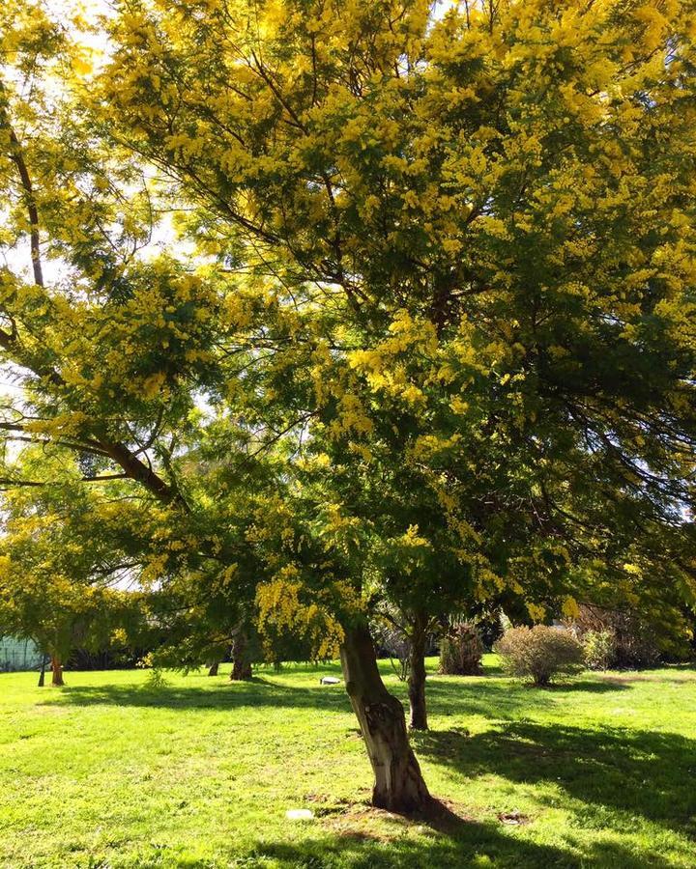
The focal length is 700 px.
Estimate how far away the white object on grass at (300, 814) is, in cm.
682.0
